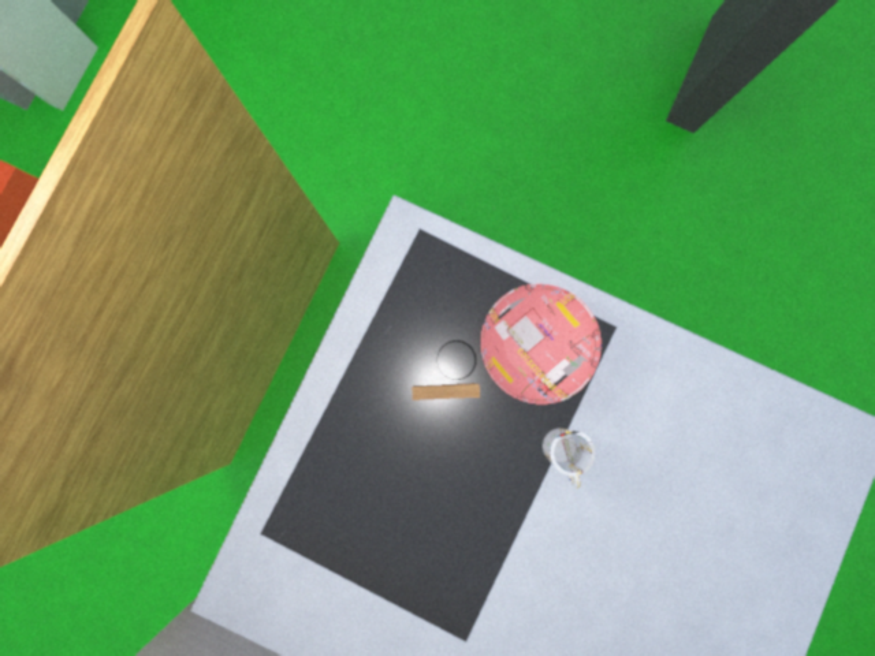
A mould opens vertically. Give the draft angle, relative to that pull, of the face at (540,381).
55°
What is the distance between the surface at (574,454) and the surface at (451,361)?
26.6 centimetres
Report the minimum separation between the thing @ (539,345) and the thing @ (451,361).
1.6 centimetres
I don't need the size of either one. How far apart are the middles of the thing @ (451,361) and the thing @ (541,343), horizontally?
14.1 centimetres
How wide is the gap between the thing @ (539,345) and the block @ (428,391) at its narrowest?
2.6 centimetres
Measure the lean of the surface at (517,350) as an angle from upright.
90°
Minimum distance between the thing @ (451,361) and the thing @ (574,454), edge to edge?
16.7 centimetres
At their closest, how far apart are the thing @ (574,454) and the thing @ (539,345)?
4.7 centimetres
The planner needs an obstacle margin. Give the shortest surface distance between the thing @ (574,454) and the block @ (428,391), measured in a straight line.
13.8 centimetres
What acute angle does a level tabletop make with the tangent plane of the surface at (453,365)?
0°
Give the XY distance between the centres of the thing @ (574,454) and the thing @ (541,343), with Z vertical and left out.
18.2 centimetres
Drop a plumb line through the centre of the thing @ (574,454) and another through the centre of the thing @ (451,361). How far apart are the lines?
23.5 centimetres
